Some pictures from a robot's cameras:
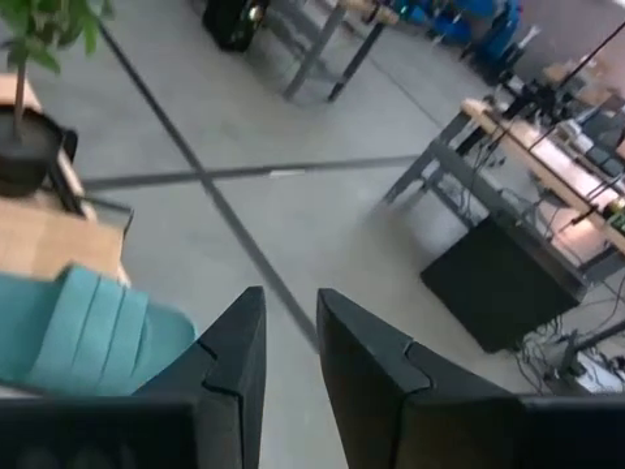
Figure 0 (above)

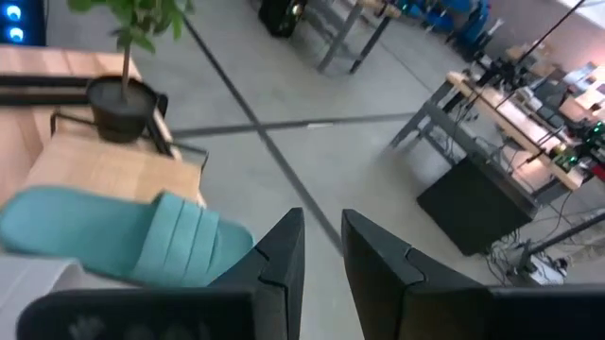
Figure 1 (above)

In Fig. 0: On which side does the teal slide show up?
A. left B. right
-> A.
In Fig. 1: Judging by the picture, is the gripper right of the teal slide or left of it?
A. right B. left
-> A.
